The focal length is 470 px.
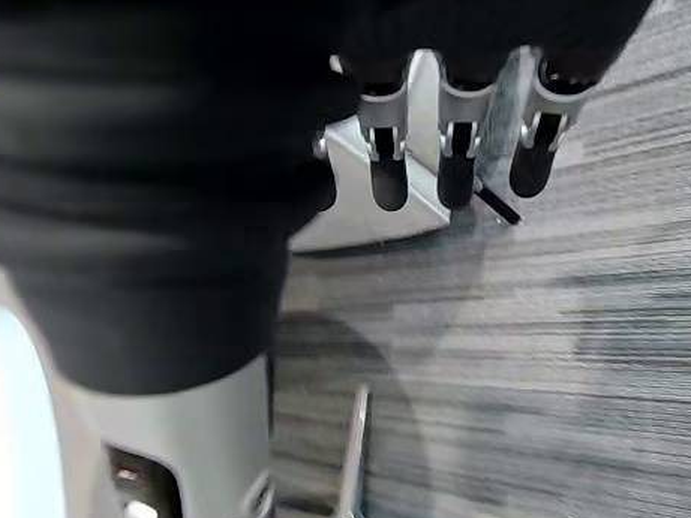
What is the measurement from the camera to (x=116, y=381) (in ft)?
0.206

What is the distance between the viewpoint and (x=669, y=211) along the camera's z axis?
578 mm

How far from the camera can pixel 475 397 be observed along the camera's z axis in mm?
684

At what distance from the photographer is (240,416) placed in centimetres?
7.4

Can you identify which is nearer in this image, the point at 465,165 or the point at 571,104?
the point at 571,104

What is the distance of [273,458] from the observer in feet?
3.039

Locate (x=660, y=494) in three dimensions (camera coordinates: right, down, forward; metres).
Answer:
(0.370, 0.277, 0.516)

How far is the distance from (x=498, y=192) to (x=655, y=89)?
0.773 ft

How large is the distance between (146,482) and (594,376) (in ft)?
2.104

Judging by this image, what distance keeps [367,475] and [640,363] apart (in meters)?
0.460

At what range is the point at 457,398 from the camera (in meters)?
0.702

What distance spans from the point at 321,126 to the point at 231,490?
60 millimetres

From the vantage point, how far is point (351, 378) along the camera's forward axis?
2.765ft

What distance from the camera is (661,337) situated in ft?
1.815

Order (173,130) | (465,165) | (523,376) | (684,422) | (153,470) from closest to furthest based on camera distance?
(173,130)
(153,470)
(465,165)
(684,422)
(523,376)

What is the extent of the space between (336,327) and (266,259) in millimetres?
836

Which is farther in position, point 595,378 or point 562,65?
point 595,378

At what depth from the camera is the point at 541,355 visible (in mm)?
637

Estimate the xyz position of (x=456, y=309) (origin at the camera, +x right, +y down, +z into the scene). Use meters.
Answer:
(0.178, 0.080, 0.738)

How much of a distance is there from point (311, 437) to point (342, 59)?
88.7 centimetres

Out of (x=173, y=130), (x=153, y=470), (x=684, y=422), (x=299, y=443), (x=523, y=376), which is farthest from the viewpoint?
(x=299, y=443)

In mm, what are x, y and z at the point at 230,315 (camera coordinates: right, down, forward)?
(-15, 8, 63)

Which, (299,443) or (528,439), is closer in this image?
(528,439)
